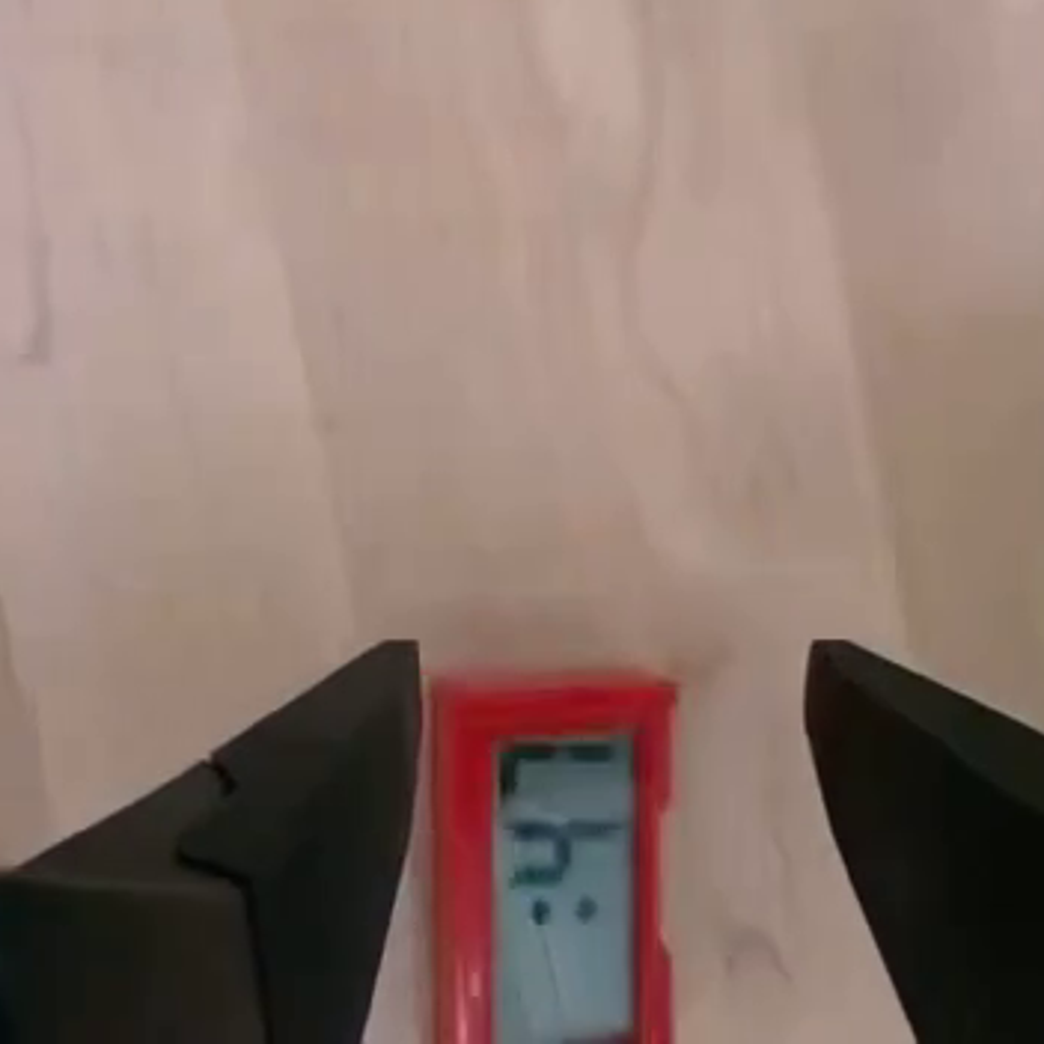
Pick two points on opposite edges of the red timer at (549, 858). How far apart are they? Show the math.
Real size ≈ 3.4 cm
Edge pixels: (435, 858), (658, 858)
Size in pixels = 658 - 435 = 223 px
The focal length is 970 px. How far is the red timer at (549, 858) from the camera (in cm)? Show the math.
Distance = focal length * real size / size in pixels = 970 * 3.4 / 223 = 14.8 cm
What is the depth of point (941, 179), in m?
0.176
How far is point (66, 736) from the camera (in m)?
0.134
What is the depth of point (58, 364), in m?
0.134
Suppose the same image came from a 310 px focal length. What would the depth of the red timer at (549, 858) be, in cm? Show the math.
Distance = focal length * real size / size in pixels = 310 * 3.4 / 223 = 4.7 cm
